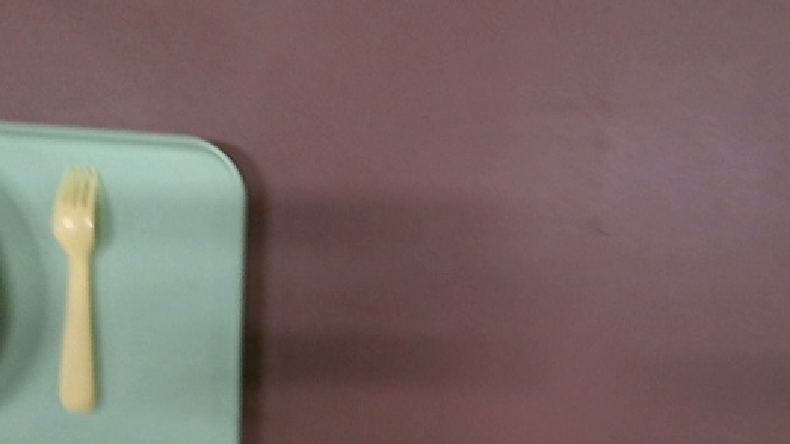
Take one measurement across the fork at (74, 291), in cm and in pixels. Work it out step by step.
Physical size ≈ 16.2 cm
Edges: (74, 413), (75, 166)
Size in the image = √((75 − 74)² + (413 − 166)²) = 247 px
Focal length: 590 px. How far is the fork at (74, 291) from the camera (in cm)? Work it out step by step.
Depth = focal length × physical size / size in the image = 590 × 16.2 / 247 = 38.7 cm
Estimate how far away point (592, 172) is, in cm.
34.5
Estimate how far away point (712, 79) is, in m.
0.332
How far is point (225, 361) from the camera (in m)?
0.379
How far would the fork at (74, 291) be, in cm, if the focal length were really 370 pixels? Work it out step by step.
Depth = focal length × physical size / size in the image = 370 × 16.2 / 247 = 24.3 cm
